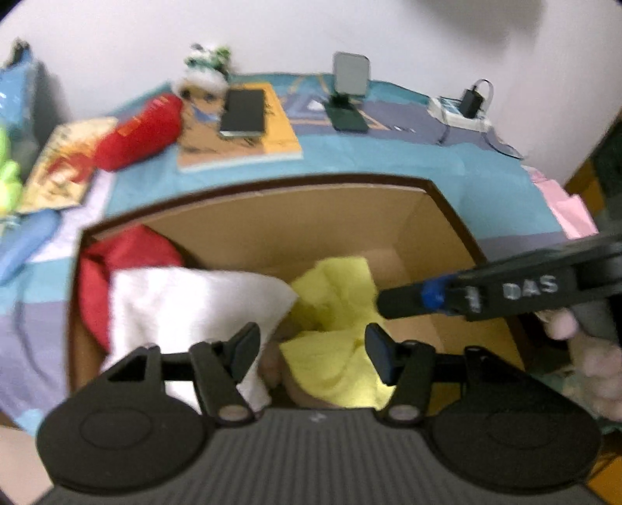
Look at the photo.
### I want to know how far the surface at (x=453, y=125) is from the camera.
It's 57.0 centimetres away.

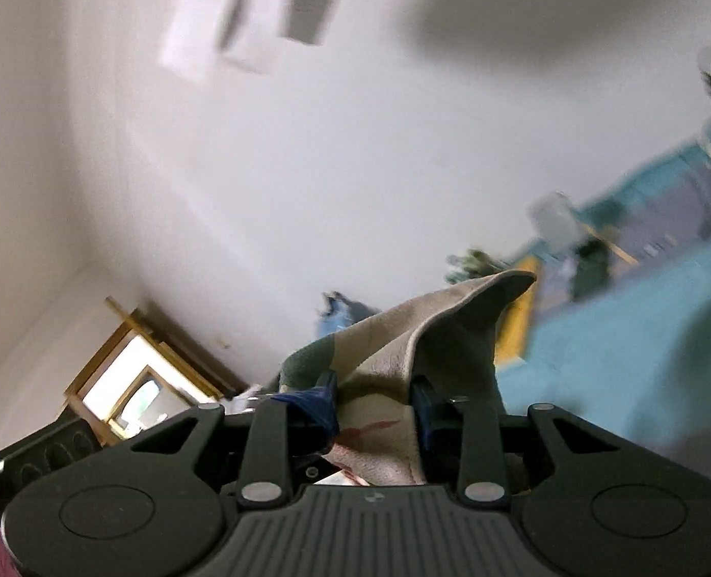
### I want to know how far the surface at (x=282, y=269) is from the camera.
It's 111.5 centimetres away.

